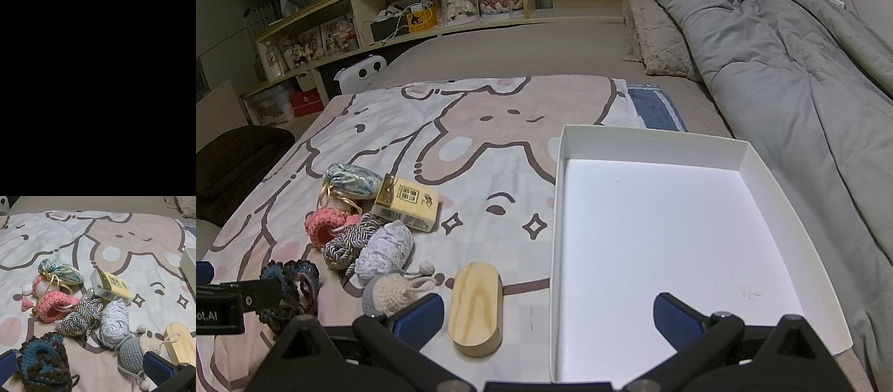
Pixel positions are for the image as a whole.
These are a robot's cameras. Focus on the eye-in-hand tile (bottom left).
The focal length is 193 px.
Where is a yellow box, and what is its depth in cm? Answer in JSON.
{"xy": [111, 285], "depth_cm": 32.4}
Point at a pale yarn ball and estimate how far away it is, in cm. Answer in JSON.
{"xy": [115, 323], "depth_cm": 27.8}
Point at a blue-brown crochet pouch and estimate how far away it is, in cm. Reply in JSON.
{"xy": [44, 367], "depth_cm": 22.2}
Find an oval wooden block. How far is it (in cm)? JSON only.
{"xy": [181, 347], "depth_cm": 26.7}
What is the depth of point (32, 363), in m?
0.223
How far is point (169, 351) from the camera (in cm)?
27.8
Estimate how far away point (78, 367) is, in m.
0.269
